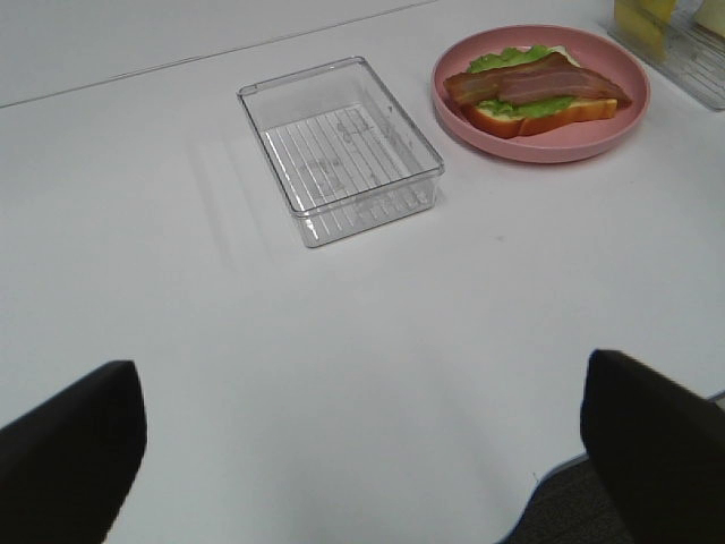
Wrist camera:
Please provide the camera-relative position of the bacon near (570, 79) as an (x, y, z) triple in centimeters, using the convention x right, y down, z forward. (20.3, -16.2, 54.7)
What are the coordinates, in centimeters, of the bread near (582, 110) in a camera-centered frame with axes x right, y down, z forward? (21.4, -13.2, 54.2)
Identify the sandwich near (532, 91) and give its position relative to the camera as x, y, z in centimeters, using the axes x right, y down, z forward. (16.6, -15.0, 54.1)
